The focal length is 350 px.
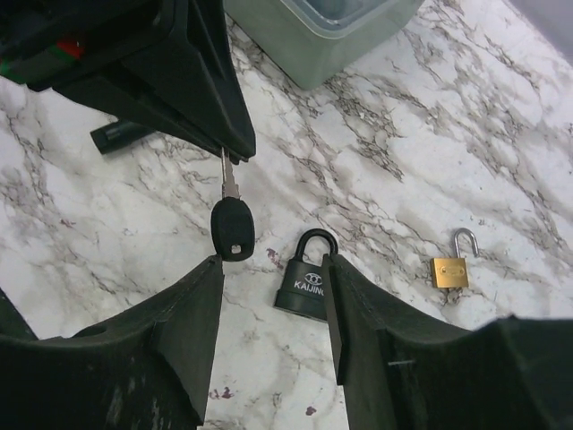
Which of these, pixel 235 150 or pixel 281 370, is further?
pixel 281 370

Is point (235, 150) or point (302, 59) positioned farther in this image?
point (302, 59)

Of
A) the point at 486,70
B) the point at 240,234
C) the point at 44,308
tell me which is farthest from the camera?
the point at 486,70

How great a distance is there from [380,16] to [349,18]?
5.0 cm

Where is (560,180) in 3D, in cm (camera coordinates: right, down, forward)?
(33.9, -4.6, 43.4)

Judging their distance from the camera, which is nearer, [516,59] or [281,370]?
[281,370]

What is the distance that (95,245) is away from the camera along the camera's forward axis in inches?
13.22

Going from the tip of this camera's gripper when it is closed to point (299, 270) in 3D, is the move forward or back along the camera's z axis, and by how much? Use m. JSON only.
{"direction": "forward", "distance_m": 0.183}

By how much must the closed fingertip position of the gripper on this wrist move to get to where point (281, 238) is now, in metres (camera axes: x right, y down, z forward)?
(-0.002, 0.002, 0.214)

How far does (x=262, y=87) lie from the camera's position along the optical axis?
0.41 m

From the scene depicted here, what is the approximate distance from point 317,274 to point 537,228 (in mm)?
282

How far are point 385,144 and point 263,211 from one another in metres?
0.17

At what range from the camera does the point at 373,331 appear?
0.228ft

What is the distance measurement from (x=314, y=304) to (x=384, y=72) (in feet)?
0.99

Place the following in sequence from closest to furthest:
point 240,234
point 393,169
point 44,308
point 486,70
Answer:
point 240,234 → point 44,308 → point 393,169 → point 486,70

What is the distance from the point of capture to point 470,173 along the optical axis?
0.42 m

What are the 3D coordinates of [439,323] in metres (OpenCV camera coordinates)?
(0.033, 0.023, 0.077)

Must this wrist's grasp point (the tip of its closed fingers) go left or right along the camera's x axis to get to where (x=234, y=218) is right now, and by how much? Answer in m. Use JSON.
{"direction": "left", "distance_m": 0.019}

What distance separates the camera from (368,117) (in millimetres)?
416

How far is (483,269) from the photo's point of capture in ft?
1.27

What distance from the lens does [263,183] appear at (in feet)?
1.23

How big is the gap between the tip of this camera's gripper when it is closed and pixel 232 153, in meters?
0.06

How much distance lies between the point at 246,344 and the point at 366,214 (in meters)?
0.18

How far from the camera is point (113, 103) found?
0.12 meters

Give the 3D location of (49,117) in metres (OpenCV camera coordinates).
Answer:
(-0.250, -0.104, 0.362)

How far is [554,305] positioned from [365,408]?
42.2 cm

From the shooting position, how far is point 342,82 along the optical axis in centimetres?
42.4
